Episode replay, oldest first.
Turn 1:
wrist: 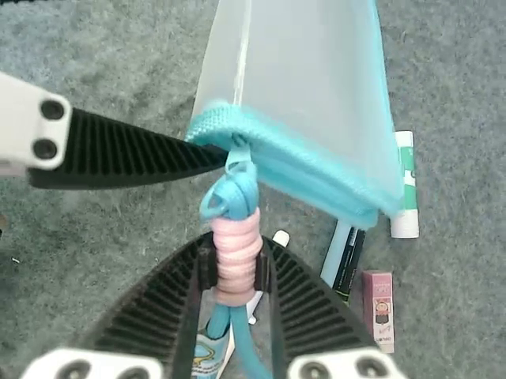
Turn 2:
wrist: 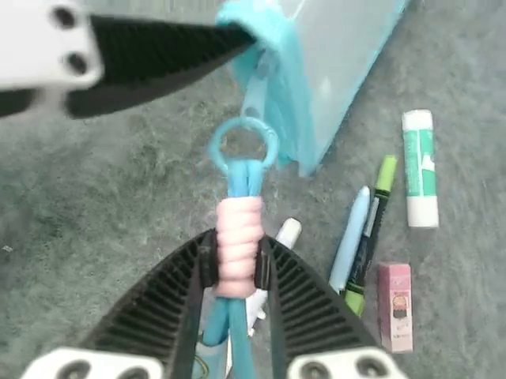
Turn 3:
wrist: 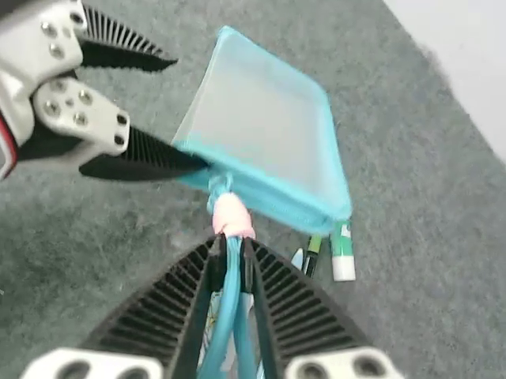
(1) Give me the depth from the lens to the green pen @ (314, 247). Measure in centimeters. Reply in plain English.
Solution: Around 33.0 cm.
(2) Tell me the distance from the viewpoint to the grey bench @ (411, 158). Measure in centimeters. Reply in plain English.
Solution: It's roughly 40.4 cm from the lens.
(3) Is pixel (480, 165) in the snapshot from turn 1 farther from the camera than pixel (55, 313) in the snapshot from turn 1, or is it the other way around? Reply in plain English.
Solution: That would be pixel (480, 165) in the snapshot from turn 1.
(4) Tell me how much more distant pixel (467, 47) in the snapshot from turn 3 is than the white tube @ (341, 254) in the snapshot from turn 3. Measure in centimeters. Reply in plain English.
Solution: Pixel (467, 47) in the snapshot from turn 3 is 9.2 cm farther back.
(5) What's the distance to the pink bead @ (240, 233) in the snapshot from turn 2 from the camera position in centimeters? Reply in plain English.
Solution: Depth: 13.0 cm.
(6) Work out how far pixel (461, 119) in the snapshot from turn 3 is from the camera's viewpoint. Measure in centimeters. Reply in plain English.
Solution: Roughly 44.4 cm.
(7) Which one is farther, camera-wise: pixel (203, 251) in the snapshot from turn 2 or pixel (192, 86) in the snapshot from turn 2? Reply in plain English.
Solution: Pixel (192, 86) in the snapshot from turn 2 sits farther back.
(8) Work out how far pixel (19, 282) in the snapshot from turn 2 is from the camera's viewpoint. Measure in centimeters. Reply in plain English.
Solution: The depth is 21.9 cm.
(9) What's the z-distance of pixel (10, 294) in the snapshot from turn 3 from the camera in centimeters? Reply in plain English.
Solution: Its depth is about 26.0 cm.
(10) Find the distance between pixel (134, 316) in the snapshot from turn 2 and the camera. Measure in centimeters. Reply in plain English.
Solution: Its depth is about 8.8 cm.
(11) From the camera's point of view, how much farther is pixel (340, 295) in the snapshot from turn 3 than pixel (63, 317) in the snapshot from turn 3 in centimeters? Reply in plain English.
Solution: Just about 6.8 cm.
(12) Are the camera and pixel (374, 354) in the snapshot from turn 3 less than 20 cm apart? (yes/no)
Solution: yes
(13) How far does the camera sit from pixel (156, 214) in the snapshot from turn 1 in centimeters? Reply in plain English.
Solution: 25.3 cm or so.
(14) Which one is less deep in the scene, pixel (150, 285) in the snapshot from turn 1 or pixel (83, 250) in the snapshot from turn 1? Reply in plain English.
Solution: I'd say pixel (150, 285) in the snapshot from turn 1.
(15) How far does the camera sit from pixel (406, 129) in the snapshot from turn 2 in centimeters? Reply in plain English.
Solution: That's 25.7 cm.
